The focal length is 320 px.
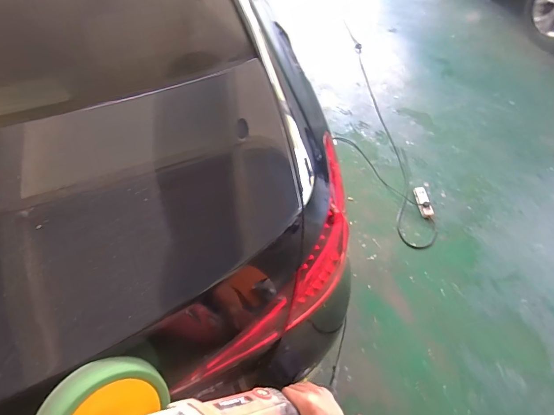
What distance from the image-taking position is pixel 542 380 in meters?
1.29

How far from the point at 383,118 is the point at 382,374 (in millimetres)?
1451

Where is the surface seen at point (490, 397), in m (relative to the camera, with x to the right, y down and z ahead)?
(0.796, 0.713, 1.224)

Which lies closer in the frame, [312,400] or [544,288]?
[312,400]

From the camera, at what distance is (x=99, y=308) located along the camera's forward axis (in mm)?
415

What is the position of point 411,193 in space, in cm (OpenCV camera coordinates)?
(71.3, -7.6, 172.1)

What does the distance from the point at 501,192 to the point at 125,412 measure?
192.8 cm

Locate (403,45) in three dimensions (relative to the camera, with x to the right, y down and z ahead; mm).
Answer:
(977, -1258, 2502)

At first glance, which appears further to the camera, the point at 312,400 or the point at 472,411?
the point at 472,411

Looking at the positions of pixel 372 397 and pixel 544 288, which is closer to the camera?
pixel 372 397

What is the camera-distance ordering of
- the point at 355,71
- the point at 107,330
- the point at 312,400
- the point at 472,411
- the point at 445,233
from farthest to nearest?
1. the point at 355,71
2. the point at 445,233
3. the point at 472,411
4. the point at 312,400
5. the point at 107,330

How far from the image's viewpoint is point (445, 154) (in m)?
1.85

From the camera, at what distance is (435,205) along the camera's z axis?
1.68 metres

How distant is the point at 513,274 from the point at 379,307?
0.65 metres

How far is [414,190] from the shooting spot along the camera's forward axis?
1731 mm

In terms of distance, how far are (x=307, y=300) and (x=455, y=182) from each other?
148.5cm

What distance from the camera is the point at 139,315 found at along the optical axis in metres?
0.42

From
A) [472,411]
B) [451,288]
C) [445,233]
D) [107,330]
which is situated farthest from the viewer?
[445,233]

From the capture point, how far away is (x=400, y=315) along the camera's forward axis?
1.40 m

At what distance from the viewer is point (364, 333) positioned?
1353 mm

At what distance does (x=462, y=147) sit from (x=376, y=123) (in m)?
0.49

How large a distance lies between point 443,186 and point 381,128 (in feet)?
1.64

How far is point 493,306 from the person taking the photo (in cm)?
143.2
